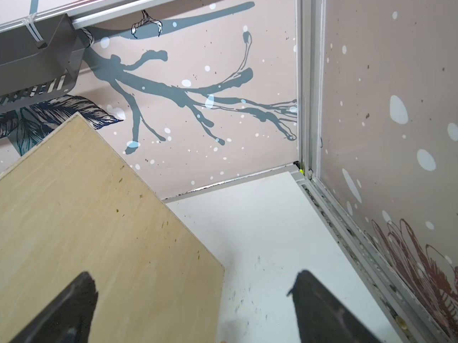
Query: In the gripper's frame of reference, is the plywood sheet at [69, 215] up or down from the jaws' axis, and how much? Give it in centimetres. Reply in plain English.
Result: Go 6.2 centimetres down.
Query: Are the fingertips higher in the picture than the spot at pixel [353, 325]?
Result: Yes.
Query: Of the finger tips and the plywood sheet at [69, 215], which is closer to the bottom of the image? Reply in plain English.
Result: The finger tips are nearer the bottom of the image than the plywood sheet at [69, 215].
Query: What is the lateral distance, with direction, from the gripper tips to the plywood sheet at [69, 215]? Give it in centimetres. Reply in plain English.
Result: My estimate is 11.6 centimetres to the left.
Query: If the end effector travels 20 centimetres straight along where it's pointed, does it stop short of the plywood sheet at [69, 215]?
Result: No.
